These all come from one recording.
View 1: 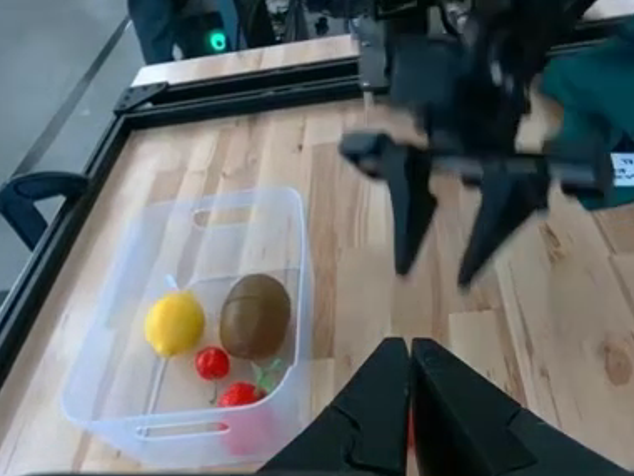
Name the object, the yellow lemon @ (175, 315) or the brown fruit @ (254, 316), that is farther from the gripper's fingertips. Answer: the yellow lemon
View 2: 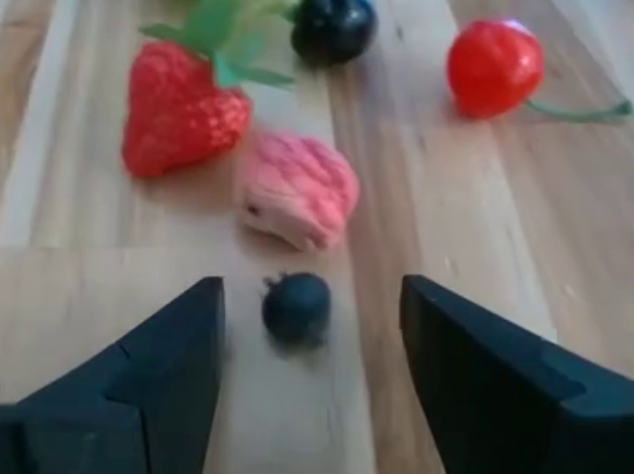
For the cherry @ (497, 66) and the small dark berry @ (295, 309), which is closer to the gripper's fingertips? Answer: the small dark berry
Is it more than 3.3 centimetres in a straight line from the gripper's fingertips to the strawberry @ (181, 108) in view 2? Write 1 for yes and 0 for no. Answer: 1
